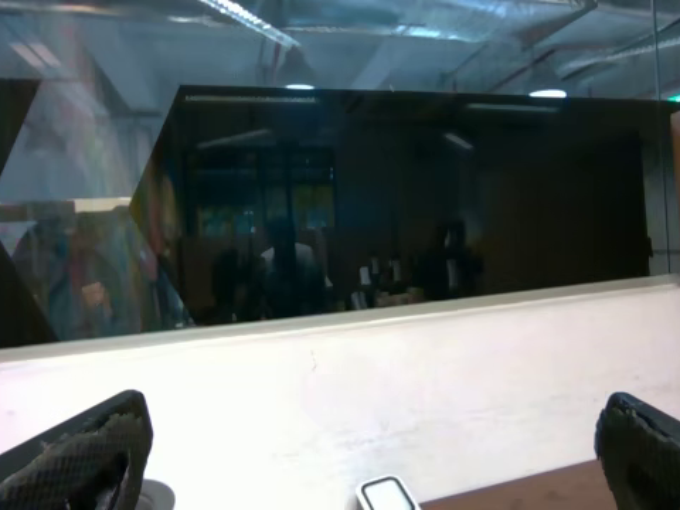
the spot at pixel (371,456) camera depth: 84 cm
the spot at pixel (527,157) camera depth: 99 cm
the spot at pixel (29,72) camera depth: 76 cm
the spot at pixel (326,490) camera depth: 82 cm
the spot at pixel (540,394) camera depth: 92 cm
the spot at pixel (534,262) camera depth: 99 cm
